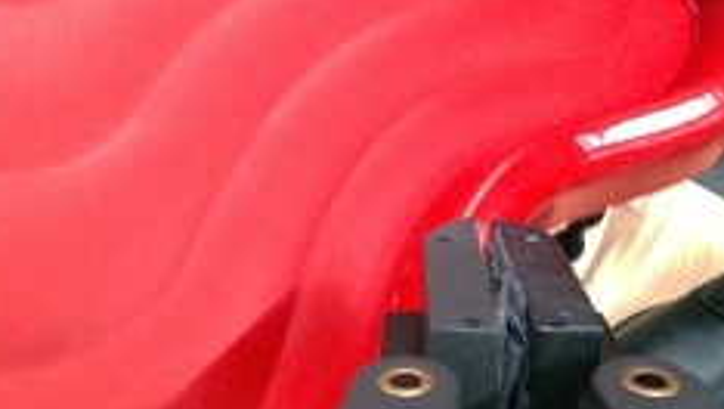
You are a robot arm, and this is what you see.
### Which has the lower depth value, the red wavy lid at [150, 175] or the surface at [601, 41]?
the red wavy lid at [150, 175]

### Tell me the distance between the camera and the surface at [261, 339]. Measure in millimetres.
117 mm

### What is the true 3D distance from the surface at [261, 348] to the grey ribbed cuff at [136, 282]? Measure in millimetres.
no grey ribbed cuff in view

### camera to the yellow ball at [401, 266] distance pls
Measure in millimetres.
no yellow ball visible

